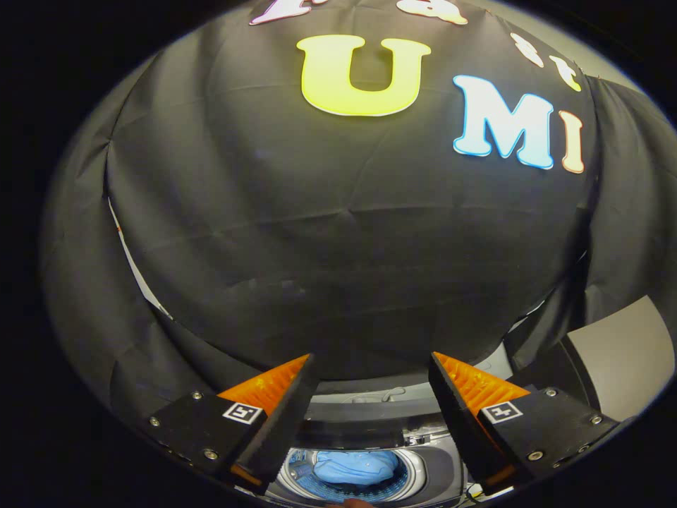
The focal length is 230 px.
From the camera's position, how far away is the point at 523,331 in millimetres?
886

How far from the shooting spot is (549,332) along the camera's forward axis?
0.742m

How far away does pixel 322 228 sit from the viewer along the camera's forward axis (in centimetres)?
54.4

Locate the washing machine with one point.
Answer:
[439,468]

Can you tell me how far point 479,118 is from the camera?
0.418 meters

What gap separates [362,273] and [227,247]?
1.163ft

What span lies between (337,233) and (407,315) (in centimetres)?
39.0

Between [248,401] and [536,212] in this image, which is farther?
[536,212]

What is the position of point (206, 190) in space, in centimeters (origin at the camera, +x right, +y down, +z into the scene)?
(-29.6, -16.0, 43.1)

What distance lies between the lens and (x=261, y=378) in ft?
0.348

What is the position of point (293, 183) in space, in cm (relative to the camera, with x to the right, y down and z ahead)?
(-10.3, -17.8, 48.4)

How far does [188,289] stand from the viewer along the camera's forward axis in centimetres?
50.3

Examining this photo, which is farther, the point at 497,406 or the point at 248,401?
the point at 248,401

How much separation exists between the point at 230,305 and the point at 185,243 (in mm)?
223

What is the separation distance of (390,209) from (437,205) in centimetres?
12.9

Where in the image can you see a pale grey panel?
(620,357)

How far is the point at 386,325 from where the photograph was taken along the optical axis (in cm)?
71.6

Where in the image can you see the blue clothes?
[356, 468]

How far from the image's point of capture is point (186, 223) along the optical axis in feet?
1.448

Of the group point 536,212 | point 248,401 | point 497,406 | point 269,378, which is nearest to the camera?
point 497,406
